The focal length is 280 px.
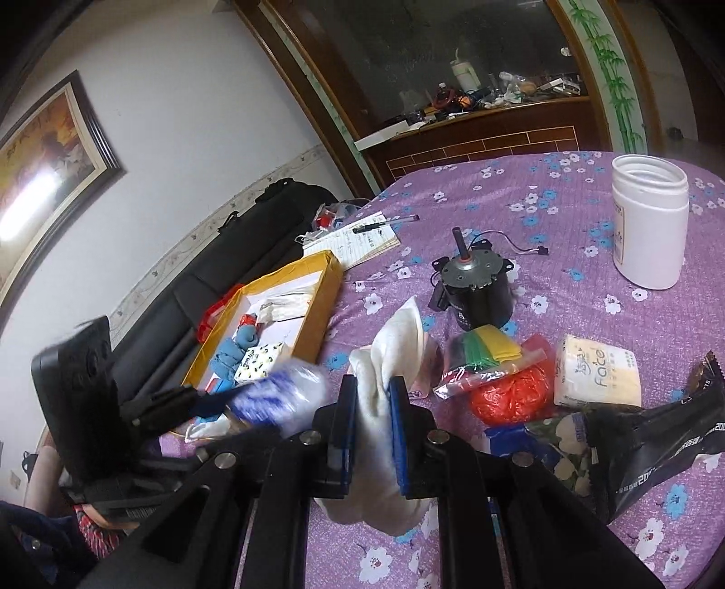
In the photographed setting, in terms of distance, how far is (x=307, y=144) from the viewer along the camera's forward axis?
164.9 centimetres

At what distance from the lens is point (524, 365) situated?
144mm

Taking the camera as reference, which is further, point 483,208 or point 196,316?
point 196,316

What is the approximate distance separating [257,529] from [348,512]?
0.185 ft

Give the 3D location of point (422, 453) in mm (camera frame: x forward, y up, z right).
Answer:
(76, -43, 16)

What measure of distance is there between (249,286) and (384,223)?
0.29 meters

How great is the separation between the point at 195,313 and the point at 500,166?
1271mm

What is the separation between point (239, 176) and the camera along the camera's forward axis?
4.565 ft

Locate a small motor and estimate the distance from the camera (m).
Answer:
[476,285], 0.209 m

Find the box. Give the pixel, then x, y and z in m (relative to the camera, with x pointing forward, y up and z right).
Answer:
(317,312), at (0.338, 0.000, -0.063)

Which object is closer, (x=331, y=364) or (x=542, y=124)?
(x=331, y=364)

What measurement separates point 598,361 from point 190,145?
183.2cm

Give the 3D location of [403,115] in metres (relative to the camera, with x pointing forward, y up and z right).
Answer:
(1.239, 1.068, 0.180)

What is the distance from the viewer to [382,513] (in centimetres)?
9.0

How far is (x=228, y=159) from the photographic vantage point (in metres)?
1.32

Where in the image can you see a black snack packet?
(648, 434)

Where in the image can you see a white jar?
[648, 222]

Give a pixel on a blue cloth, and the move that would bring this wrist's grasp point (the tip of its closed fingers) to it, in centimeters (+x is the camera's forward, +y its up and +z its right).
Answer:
[235,348], offset (22.6, -1.5, -18.9)

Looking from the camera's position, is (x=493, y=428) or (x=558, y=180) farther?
(x=558, y=180)

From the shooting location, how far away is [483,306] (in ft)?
0.71

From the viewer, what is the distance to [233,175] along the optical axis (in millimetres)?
1364

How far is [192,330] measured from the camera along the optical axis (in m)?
1.09

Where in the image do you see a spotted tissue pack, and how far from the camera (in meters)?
(260, 360), 0.319 meters
